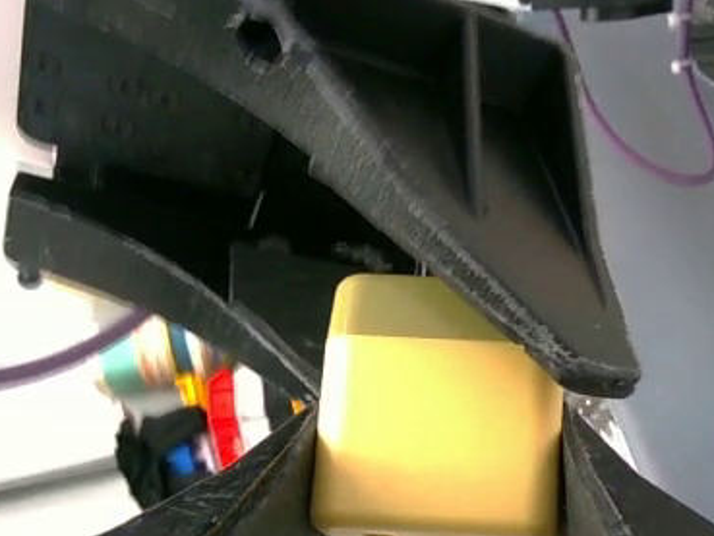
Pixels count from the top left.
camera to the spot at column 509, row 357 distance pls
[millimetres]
Approximately 121 millimetres.

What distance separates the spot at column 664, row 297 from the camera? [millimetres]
Close to 622 millimetres.

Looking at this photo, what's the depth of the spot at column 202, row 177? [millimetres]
176 millimetres from the camera.

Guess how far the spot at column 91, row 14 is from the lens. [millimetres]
I'd estimate 138 millimetres.

